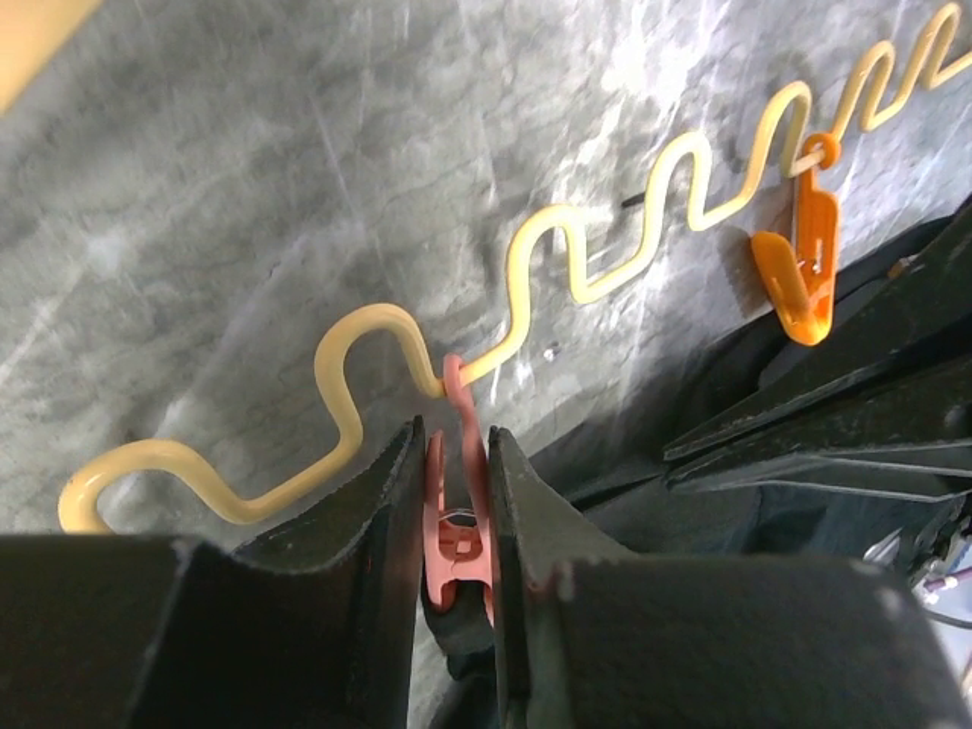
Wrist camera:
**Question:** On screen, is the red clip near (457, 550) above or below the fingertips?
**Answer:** below

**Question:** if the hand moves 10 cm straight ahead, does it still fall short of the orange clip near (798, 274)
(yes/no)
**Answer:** no

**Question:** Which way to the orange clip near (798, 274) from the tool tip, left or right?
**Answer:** right

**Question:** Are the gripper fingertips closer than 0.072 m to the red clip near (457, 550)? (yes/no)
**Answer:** yes

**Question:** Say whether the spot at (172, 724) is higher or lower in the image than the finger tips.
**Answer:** lower

